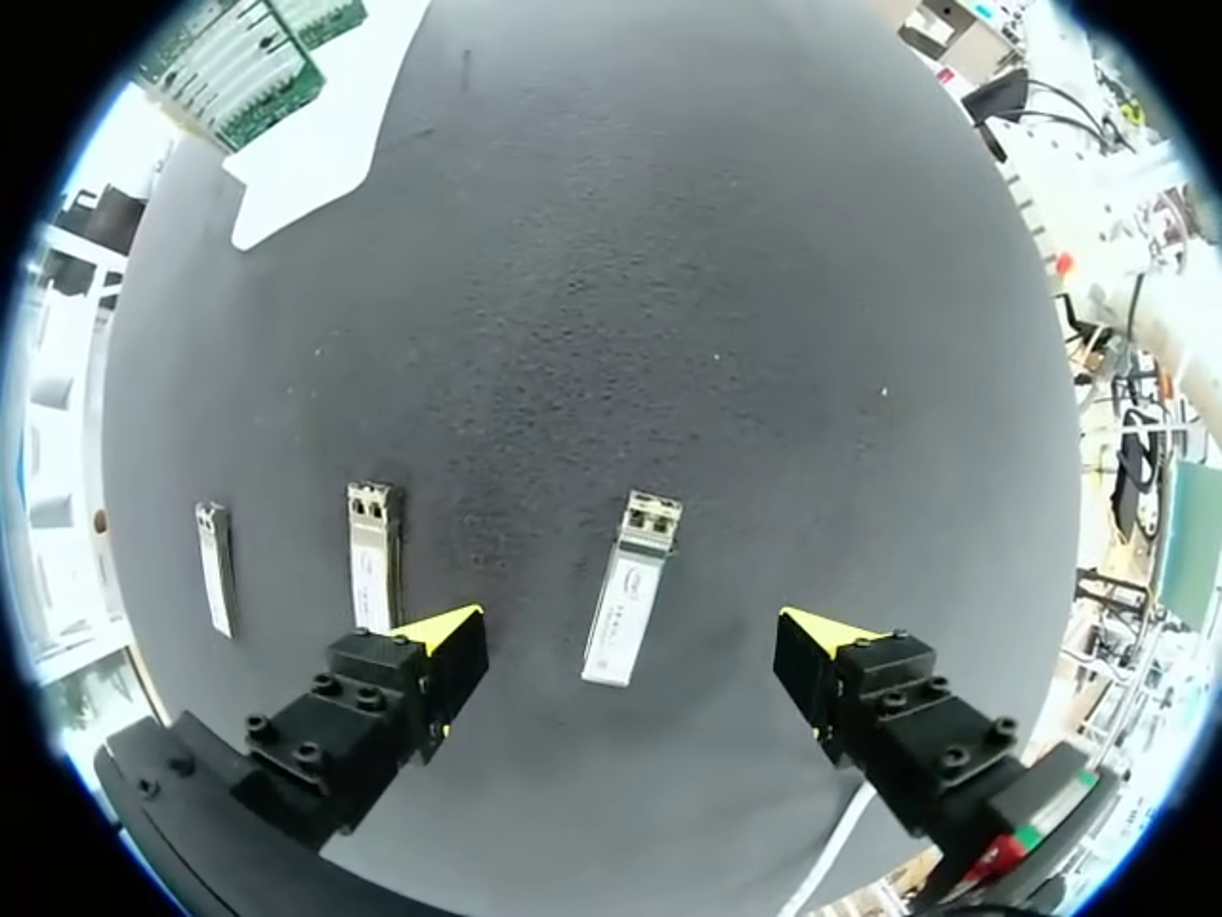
How wide does the hand have to open to take the slim silver metal optical module at x=642, y=549?
0.6 in
what depth is the slim silver metal optical module at x=642, y=549 at
4.1 in
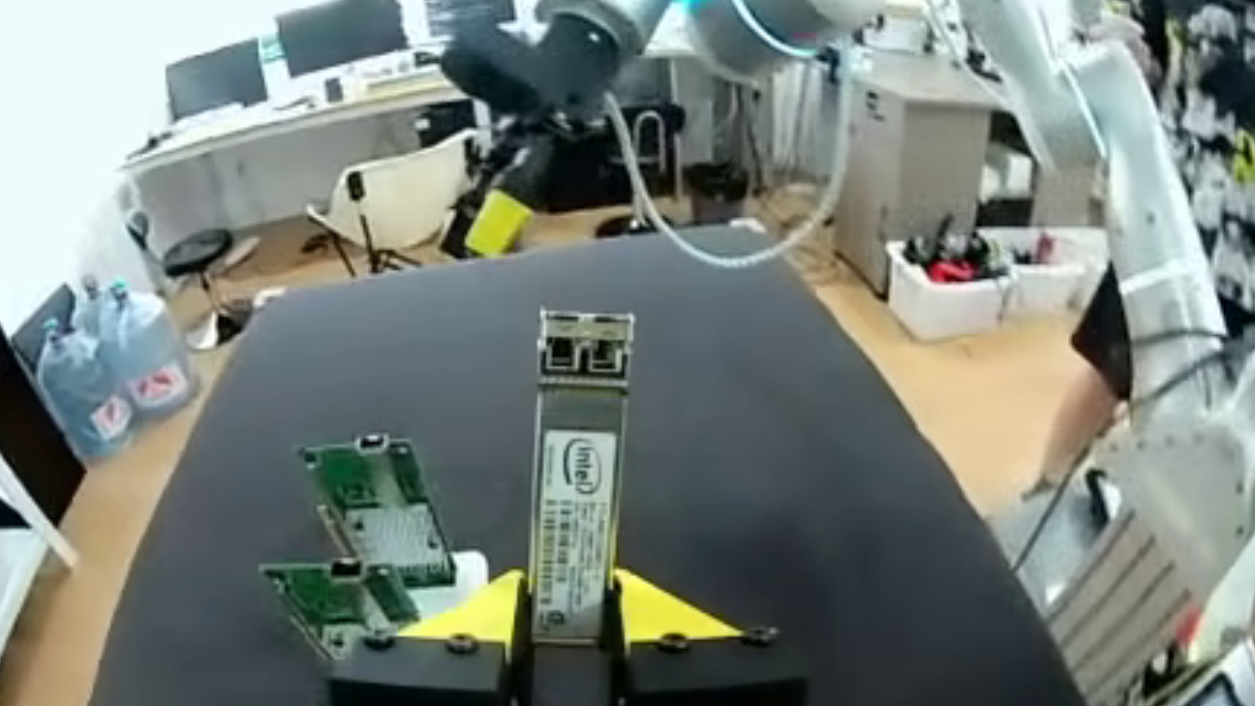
How wide does the hand have to open to take the white label at x=573, y=553?
0.6 in
what depth is the module at x=373, y=492 at
12.1 in
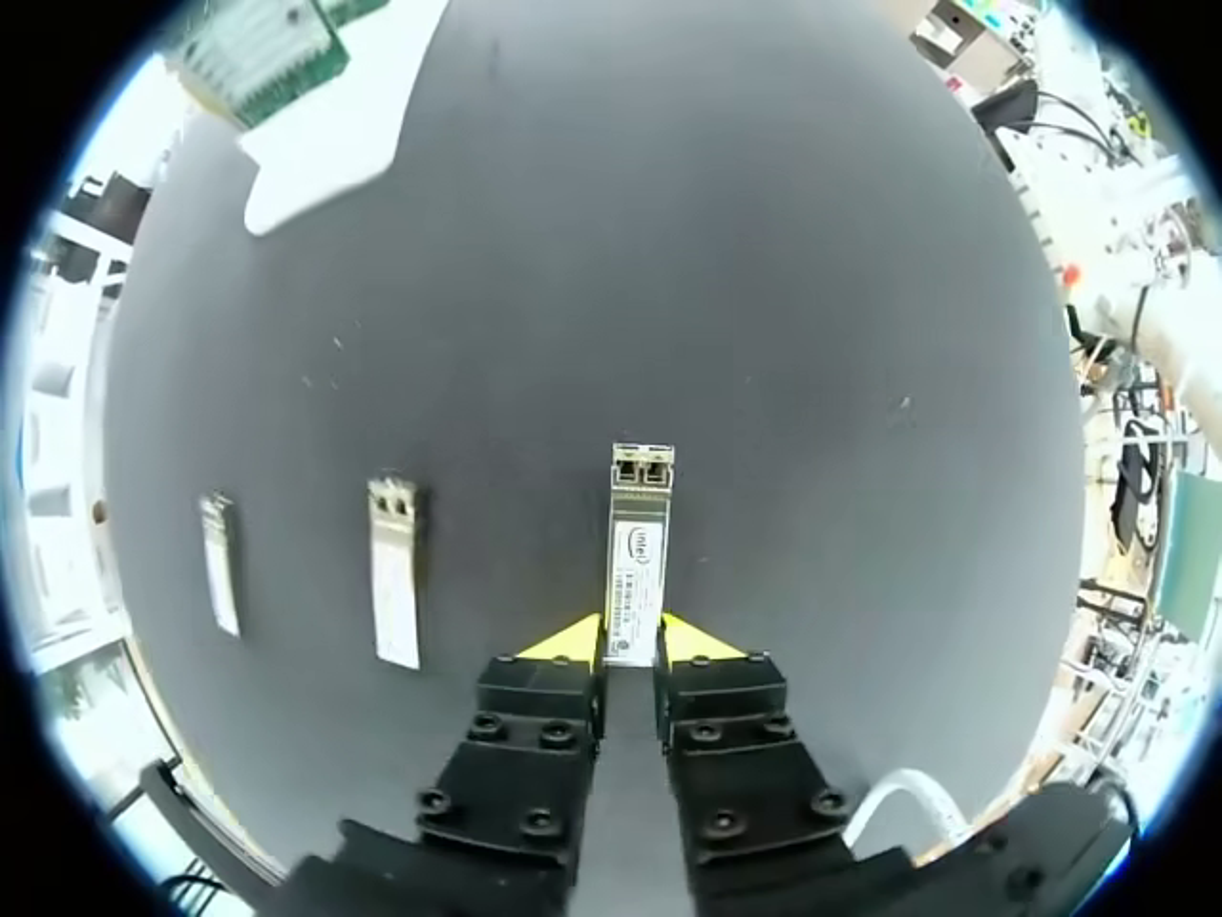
what depth is the slim silver metal optical module at x=642, y=469 at
3.9 in
